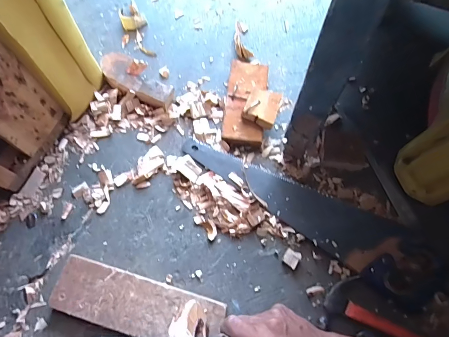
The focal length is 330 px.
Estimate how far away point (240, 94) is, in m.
0.655
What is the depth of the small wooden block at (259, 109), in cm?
63.4
